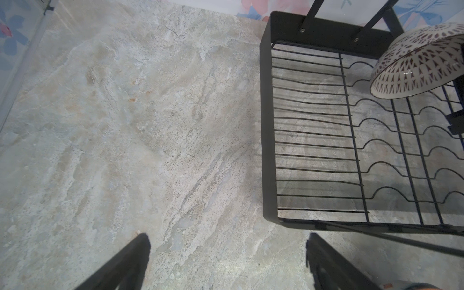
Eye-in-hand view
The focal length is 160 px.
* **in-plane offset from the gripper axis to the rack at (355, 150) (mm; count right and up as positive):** [+215, -40]
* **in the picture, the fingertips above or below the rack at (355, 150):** below
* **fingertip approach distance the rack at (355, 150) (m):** 0.180
